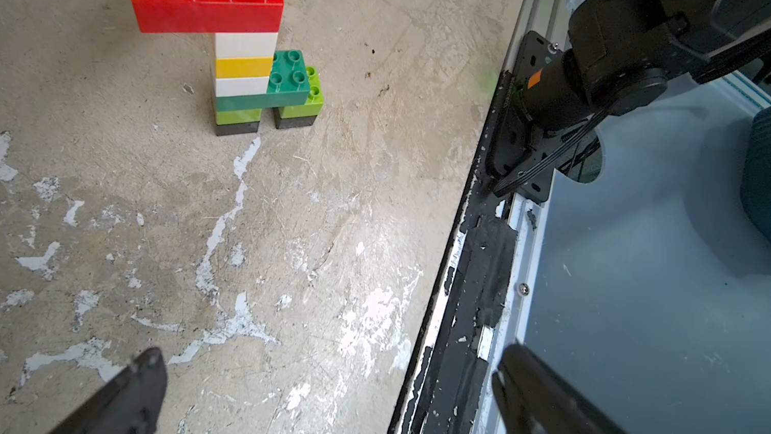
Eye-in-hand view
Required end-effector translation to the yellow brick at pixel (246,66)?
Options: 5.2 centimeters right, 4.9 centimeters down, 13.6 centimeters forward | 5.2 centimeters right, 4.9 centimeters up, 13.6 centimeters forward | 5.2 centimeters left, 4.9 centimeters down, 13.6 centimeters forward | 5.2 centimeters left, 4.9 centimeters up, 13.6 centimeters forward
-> 5.2 centimeters left, 4.9 centimeters up, 13.6 centimeters forward
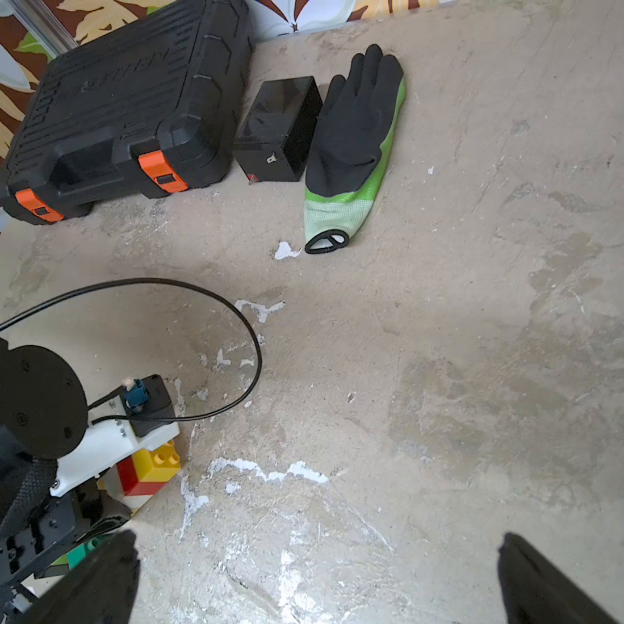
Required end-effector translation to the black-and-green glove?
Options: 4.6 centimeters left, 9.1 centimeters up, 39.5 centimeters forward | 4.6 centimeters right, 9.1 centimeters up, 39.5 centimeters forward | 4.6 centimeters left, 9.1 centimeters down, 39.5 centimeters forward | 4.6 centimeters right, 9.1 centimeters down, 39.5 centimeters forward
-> 4.6 centimeters right, 9.1 centimeters up, 39.5 centimeters forward
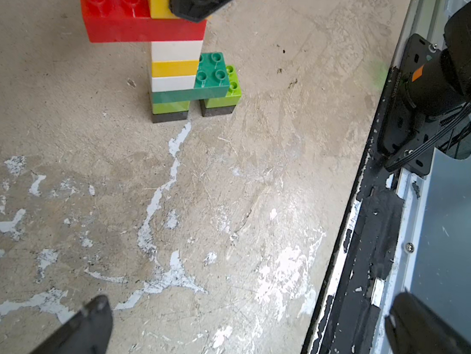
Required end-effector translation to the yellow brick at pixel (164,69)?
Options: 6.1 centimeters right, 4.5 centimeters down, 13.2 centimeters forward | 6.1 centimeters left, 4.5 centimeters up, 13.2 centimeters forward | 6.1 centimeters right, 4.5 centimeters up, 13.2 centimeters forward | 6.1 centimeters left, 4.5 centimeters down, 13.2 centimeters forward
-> 6.1 centimeters left, 4.5 centimeters up, 13.2 centimeters forward
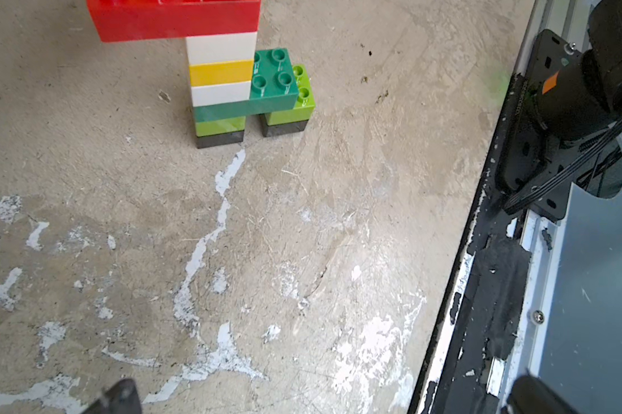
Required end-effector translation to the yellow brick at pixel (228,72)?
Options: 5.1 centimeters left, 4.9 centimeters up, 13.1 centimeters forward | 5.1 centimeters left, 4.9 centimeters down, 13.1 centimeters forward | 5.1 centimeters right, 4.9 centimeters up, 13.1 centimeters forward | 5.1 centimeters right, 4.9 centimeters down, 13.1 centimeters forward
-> 5.1 centimeters left, 4.9 centimeters up, 13.1 centimeters forward
